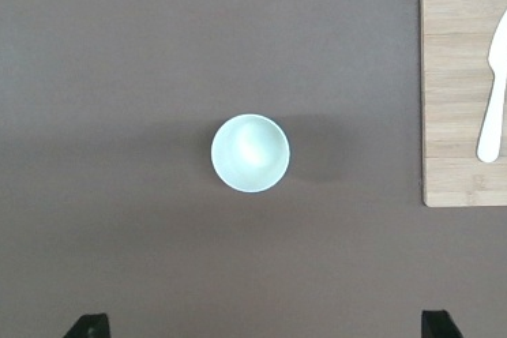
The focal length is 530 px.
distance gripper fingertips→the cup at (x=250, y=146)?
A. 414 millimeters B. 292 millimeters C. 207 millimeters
A

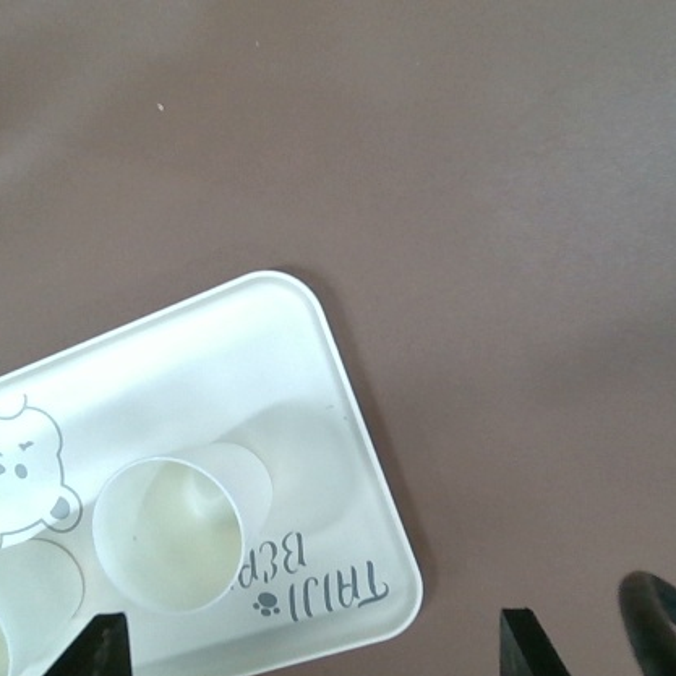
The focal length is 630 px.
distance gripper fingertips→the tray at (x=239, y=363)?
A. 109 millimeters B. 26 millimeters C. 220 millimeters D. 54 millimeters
C

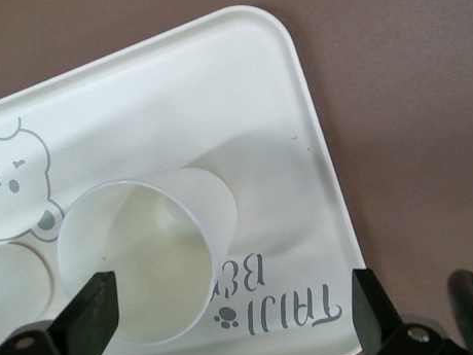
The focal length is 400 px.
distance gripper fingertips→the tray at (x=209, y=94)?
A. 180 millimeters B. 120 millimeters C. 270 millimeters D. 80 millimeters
B

